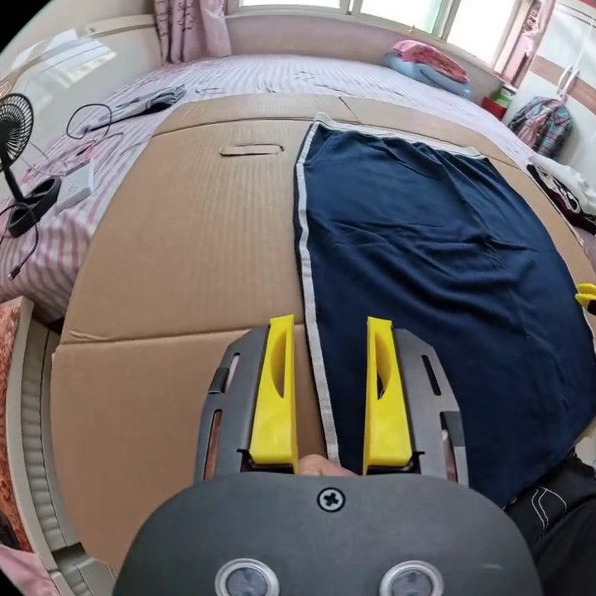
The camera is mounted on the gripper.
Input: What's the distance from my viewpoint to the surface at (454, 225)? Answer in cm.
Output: Around 37.8 centimeters.
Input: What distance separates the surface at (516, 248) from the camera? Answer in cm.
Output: Around 37.5 centimeters.
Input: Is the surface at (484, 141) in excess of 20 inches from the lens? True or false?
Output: True.
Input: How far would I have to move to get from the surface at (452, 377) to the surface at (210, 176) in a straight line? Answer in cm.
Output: Around 54.0 centimeters.
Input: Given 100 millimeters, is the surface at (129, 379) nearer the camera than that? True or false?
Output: False.
